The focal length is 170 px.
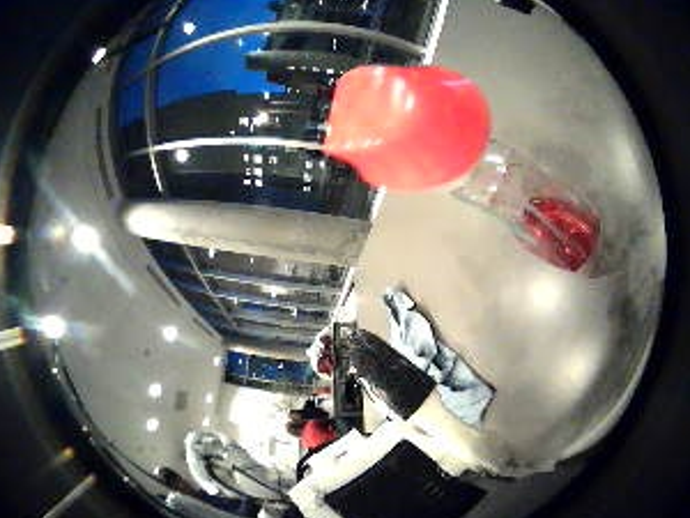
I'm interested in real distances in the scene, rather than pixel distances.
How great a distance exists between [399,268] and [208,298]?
577.2cm

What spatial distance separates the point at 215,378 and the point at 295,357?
3167 millimetres

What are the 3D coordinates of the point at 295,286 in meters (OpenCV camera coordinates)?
(-1.048, 0.590, 3.618)

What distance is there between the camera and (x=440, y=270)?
0.37 meters

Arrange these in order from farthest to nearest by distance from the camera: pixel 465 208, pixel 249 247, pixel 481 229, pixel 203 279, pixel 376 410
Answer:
1. pixel 203 279
2. pixel 249 247
3. pixel 376 410
4. pixel 465 208
5. pixel 481 229

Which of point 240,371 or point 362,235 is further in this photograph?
point 240,371

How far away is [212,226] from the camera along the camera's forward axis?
1633mm

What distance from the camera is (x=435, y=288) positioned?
1.224ft

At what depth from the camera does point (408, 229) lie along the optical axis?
0.54m

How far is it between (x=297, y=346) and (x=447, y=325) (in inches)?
262.38

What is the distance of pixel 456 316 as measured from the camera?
11.66 inches

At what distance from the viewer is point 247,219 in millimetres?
1711

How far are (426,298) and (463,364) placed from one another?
0.18m

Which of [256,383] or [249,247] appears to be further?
[256,383]

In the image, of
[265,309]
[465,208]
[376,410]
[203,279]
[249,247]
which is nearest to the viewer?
[465,208]

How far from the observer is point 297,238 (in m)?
1.81

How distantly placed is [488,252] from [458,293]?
10.1 cm

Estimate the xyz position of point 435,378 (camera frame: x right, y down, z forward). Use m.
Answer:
(0.166, 0.223, 0.260)

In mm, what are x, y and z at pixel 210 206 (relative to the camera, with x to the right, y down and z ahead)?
(-1583, -606, 1677)

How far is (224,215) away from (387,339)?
6.552ft

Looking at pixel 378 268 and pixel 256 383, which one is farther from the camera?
pixel 256 383

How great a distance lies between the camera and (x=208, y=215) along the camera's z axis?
1622 mm

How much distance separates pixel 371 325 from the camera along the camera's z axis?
0.73m
